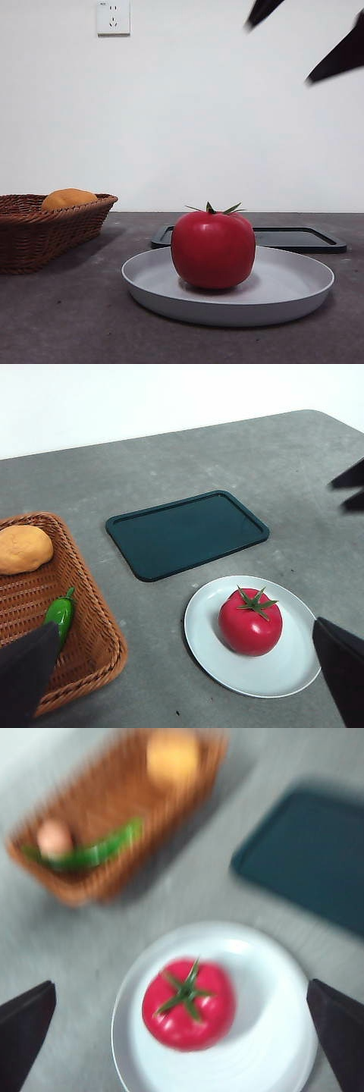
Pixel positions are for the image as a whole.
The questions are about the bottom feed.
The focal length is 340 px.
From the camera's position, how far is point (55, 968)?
409 mm

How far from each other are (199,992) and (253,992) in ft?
0.24

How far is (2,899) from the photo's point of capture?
19.62 inches

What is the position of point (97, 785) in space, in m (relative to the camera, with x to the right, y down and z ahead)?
(-0.123, -0.183, 0.503)

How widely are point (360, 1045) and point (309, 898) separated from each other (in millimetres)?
271

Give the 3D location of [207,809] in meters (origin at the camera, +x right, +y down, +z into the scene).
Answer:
(0.034, -0.134, 0.457)

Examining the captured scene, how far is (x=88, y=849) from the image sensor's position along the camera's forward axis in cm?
43.2

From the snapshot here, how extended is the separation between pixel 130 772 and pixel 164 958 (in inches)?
12.44

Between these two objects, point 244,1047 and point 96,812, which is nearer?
point 244,1047

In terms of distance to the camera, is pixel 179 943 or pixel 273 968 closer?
pixel 273 968

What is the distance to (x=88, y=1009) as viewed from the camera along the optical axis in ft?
1.21

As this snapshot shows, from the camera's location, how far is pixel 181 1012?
0.882ft

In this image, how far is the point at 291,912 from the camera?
34.9cm

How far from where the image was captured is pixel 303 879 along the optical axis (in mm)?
358

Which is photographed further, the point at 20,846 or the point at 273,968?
the point at 20,846

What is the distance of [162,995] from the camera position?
281 mm

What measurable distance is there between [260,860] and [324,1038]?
0.30 meters
